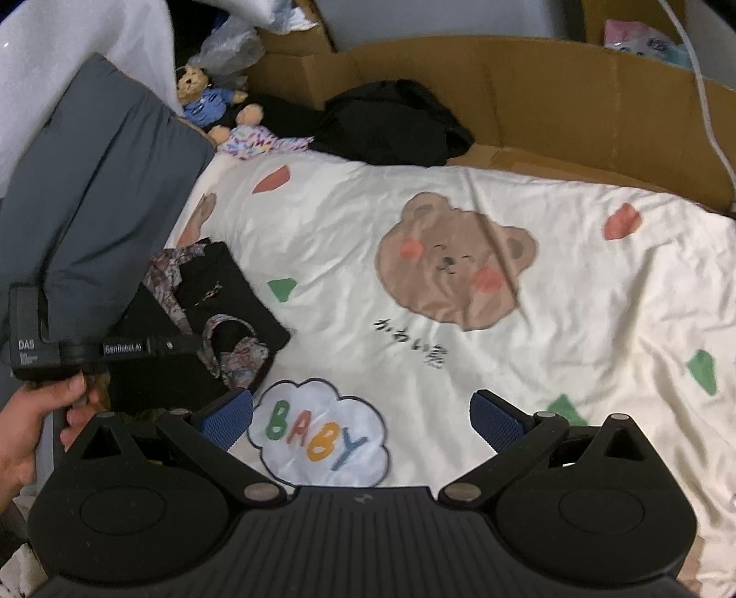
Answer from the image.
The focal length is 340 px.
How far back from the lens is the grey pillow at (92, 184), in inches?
18.6 in

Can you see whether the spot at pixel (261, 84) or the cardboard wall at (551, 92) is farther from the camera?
The spot at pixel (261, 84)

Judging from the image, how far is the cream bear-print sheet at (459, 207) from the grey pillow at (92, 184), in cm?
67.4 cm

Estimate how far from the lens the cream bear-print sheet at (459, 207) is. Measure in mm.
460 mm

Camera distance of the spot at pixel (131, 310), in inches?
18.9 in

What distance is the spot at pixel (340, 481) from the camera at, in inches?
12.4 in

